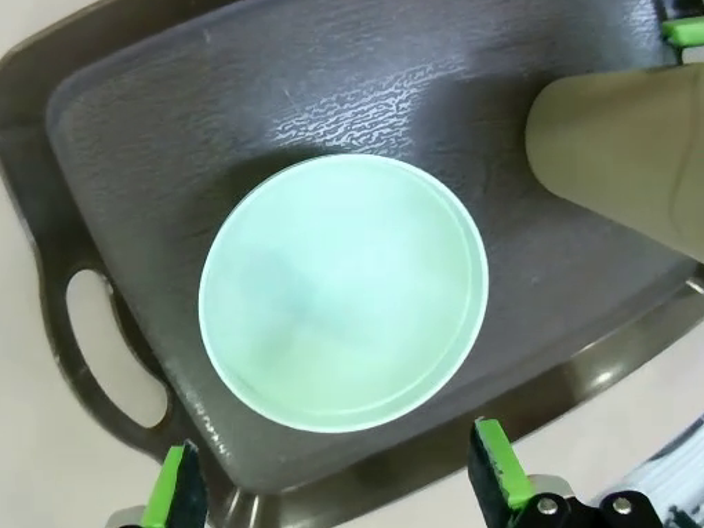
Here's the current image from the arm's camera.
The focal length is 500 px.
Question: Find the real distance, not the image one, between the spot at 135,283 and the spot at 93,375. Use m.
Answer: 0.054

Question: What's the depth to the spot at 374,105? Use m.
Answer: 0.220

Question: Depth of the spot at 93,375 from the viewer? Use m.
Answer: 0.217

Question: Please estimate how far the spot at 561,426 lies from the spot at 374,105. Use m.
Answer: 0.268

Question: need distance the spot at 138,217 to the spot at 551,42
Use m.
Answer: 0.226

